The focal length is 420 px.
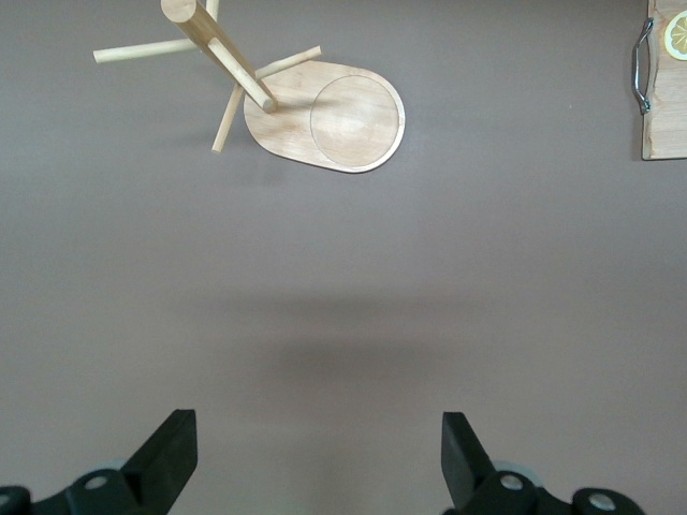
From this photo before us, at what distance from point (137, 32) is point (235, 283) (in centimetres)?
36.9

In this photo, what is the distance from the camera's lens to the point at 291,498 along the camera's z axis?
0.647m

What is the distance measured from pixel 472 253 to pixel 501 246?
0.042 m

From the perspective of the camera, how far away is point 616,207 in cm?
57.4

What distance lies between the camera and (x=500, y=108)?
56.2cm

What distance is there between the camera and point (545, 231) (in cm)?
58.1

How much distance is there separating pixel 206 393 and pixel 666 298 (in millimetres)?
685

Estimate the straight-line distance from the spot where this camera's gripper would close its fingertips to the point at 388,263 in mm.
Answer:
439

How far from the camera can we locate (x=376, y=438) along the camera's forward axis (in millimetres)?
629

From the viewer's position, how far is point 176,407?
63.2 centimetres

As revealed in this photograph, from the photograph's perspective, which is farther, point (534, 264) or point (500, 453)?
point (500, 453)

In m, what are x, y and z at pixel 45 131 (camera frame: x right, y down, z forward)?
(-0.426, -0.185, 0.583)

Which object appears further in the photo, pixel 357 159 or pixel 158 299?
pixel 158 299

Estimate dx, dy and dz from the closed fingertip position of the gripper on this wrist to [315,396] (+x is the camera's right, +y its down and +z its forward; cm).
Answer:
(-3.7, 13.9, 45.9)

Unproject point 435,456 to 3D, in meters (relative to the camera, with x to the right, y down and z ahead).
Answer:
(0.135, 0.296, 0.630)

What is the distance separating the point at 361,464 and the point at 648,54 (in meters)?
0.698

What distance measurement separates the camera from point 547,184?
572 millimetres

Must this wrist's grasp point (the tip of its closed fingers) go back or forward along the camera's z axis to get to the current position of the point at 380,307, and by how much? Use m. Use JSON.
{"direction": "forward", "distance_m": 0.438}

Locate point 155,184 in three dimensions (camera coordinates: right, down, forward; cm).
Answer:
(-27.3, -11.1, 58.9)

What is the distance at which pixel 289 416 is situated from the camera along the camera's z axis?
628mm

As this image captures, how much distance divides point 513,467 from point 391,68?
2.002ft

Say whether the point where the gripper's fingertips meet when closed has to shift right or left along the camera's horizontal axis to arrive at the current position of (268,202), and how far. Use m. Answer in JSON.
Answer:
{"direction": "left", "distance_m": 0.100}

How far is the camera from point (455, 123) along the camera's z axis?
56.6 cm

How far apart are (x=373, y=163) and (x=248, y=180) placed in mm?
176

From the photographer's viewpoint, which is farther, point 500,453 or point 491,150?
point 500,453
